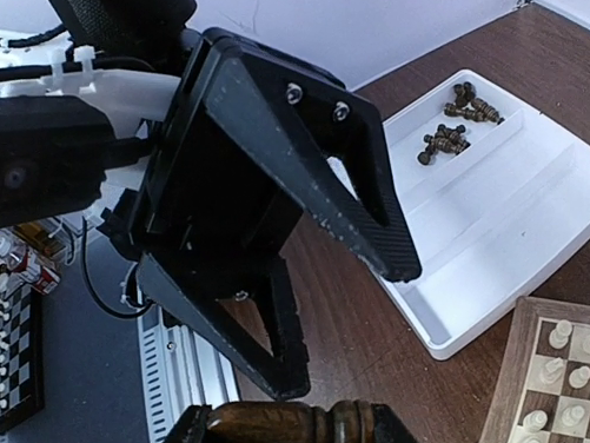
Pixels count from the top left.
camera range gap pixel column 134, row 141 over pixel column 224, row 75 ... 25 mm
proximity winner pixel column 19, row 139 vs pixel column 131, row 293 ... pixel column 19, row 139
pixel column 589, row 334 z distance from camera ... 266 mm
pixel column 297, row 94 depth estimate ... 119 mm
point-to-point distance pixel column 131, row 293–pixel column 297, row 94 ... 513 mm
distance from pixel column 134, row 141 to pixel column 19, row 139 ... 51 mm
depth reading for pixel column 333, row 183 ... 101 mm
